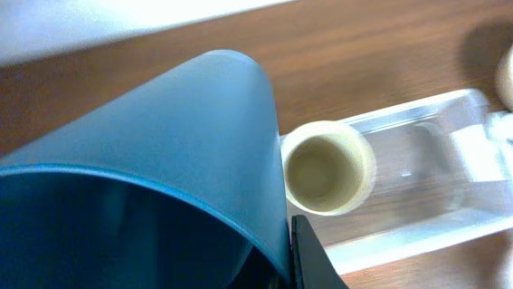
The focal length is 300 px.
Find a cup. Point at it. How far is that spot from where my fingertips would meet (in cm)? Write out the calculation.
Where the fingertips would meet: at (287, 230), depth ~ 9.5 cm
Cup: at (346, 162), depth ~ 34.3 cm
Forward = object depth - fingertip depth = 34.3 - 9.5 = 24.8 cm
Right of the fingertips ~ 6.7 cm
Down from the fingertips ~ 0.8 cm
Straight-line distance = sqrt(forward**2 + right**2 + down**2) = sqrt(24.8**2 + 6.7**2 + 0.8**2) = 25.7 cm
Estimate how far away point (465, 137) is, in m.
0.441
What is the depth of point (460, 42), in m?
0.535
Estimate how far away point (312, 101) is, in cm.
51.2
